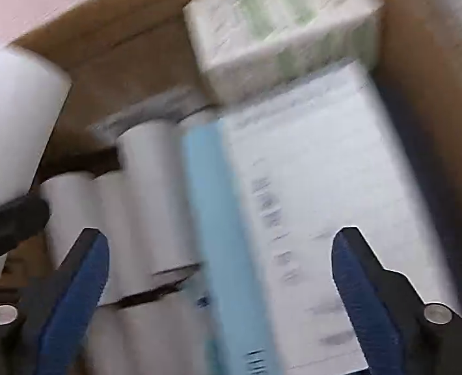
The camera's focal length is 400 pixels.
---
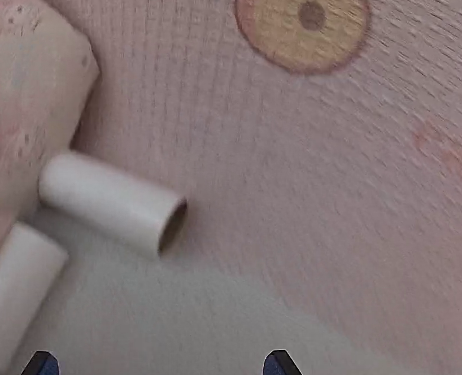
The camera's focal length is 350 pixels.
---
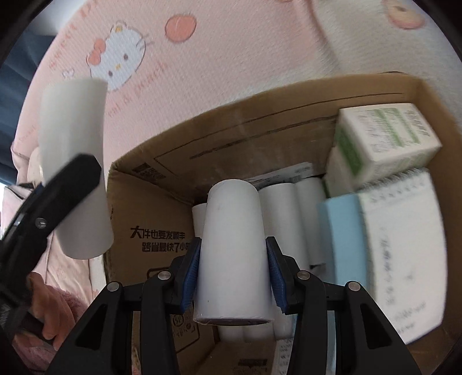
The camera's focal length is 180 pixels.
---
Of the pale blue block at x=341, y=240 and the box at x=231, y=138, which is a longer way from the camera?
The box.
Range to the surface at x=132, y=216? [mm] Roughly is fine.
148 mm.
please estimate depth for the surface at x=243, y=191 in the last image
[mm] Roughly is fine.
129 mm.
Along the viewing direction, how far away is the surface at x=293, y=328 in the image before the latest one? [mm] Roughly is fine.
211 mm.
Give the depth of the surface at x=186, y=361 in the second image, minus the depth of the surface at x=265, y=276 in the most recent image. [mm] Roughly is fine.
105 mm.
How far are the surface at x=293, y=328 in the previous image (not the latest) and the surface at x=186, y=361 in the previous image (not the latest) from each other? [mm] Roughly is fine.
73 mm.
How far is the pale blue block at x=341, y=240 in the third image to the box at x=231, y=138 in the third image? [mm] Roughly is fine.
115 mm.
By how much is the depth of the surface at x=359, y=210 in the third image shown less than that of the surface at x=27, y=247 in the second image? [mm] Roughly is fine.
82 mm.
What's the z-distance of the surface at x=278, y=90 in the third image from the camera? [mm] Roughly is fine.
102 mm.
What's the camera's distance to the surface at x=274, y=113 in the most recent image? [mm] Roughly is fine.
117 mm.
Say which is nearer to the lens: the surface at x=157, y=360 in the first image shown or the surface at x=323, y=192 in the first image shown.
The surface at x=323, y=192 in the first image shown.
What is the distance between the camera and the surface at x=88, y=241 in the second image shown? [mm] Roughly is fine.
232 mm.
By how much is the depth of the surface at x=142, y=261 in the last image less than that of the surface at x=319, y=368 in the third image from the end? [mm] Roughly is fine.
26 mm.
